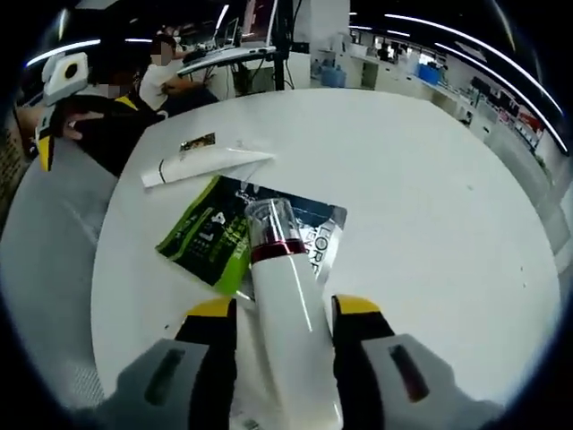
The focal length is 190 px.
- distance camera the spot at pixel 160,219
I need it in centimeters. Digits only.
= 18.2
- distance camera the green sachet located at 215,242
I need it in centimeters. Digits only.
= 16.1
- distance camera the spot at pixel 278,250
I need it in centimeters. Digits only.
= 12.2
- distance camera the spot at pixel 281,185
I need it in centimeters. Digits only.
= 20.8
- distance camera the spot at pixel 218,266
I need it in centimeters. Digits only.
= 14.6
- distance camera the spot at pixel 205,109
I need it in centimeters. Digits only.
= 39.0
